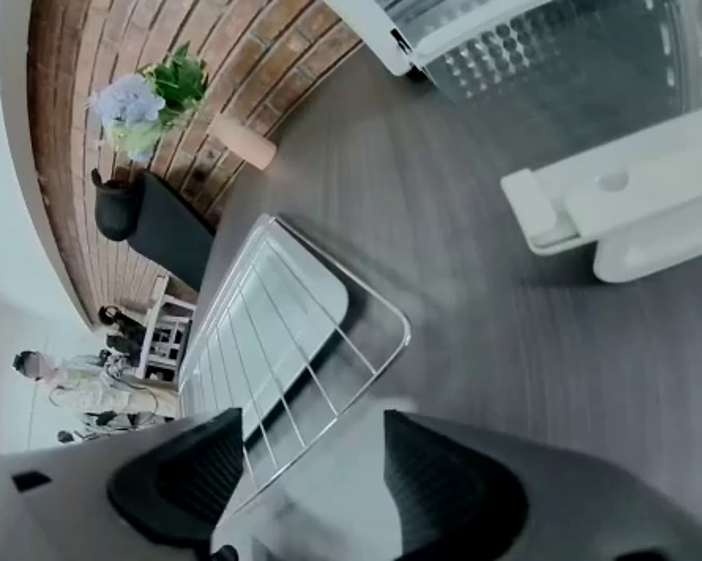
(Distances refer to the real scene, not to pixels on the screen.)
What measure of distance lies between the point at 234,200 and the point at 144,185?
0.974ft

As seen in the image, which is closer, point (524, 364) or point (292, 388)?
point (524, 364)

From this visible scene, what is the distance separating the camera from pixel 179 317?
45.90 inches

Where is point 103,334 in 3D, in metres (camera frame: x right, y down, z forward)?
(-3.680, 0.773, 2.368)

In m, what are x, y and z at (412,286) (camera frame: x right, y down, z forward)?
(0.036, 0.003, 0.141)

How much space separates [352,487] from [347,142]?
31.0cm

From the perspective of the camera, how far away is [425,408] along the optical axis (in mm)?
109

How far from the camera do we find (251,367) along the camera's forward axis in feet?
0.717

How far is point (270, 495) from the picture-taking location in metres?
0.140

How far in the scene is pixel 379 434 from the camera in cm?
11.7

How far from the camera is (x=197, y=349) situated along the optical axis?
31.6 cm

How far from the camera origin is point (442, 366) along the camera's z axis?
11.3cm

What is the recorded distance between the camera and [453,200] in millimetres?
143

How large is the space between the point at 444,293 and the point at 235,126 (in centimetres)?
44.9

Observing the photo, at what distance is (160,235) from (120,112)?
55.7cm

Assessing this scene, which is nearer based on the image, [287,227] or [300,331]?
[300,331]

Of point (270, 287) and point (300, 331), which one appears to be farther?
point (270, 287)

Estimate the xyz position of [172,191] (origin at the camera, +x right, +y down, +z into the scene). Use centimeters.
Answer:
(-45.6, -24.5, 50.1)

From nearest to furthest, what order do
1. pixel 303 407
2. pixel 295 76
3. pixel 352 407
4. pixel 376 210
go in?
1. pixel 352 407
2. pixel 303 407
3. pixel 376 210
4. pixel 295 76

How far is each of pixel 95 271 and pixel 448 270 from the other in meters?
1.938

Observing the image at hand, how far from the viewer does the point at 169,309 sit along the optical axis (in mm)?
1171

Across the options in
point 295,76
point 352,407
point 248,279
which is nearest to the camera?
point 352,407

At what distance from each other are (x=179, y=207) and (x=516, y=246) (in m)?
0.709
